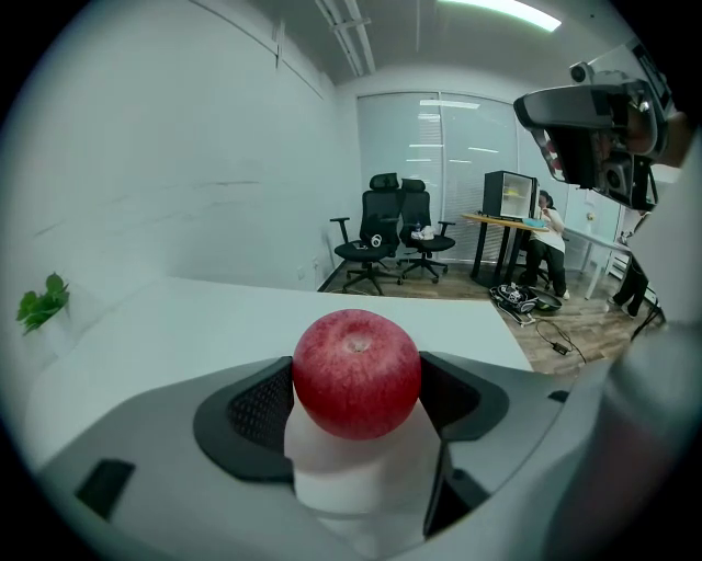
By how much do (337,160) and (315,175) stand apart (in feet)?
2.014

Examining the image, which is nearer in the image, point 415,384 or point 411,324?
point 415,384

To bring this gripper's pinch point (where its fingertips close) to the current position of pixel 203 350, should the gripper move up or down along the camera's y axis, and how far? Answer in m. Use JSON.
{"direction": "down", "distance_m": 0.043}

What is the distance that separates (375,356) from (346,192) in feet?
7.659

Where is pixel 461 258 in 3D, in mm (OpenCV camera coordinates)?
(1524, -300, 2072)

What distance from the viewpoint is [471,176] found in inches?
62.80

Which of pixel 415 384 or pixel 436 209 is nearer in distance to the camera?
pixel 415 384

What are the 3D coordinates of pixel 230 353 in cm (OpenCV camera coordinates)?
(-15.3, 9.3, 17.1)

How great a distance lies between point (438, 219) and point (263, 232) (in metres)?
2.011

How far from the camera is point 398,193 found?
1.540 metres

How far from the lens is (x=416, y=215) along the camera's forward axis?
1834 mm

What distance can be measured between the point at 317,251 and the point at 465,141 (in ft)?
7.198

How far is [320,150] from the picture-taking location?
1341mm

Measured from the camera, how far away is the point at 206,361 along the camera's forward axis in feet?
0.512

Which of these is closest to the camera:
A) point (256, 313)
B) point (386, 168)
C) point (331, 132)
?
point (256, 313)

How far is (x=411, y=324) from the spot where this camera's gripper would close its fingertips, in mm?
125

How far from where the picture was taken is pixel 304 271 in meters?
1.353

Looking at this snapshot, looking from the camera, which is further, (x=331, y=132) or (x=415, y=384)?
(x=331, y=132)

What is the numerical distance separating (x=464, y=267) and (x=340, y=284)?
5.437 feet

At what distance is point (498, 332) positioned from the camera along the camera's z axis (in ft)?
0.588

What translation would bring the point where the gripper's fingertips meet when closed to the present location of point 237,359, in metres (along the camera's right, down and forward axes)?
(-0.146, 0.043, 0.054)

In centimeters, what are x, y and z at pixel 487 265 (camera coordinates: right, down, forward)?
(189.9, -19.3, 195.2)

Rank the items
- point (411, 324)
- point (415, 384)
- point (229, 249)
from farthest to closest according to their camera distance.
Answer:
point (229, 249) > point (411, 324) > point (415, 384)

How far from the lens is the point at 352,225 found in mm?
2186

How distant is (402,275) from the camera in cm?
182.7

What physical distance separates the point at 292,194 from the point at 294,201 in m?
0.052

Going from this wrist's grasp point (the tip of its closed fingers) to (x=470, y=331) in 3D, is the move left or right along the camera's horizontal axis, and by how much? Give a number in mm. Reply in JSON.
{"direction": "right", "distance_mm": 149}
